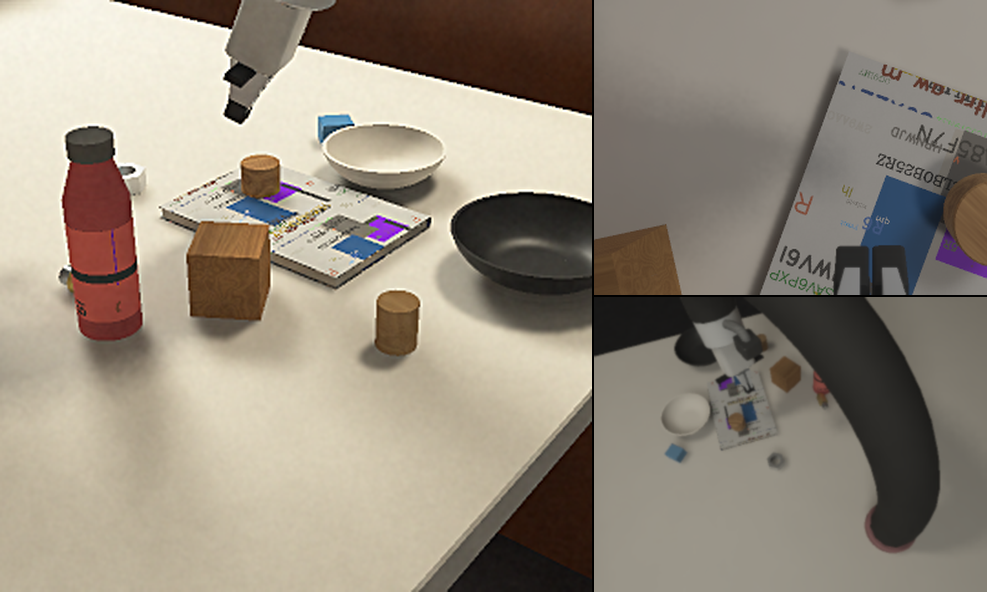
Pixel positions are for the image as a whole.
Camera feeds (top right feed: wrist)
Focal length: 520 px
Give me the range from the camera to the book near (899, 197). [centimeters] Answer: I'd estimate 21.9 centimeters.
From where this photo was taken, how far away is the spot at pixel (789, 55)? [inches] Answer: 9.1 inches.
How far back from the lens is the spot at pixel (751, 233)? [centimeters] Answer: About 24.0 centimeters from the camera.
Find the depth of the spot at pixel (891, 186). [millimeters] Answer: 219 millimeters, roughly.
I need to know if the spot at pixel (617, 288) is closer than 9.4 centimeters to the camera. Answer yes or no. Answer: no
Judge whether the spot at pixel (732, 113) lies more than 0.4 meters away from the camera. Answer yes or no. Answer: no
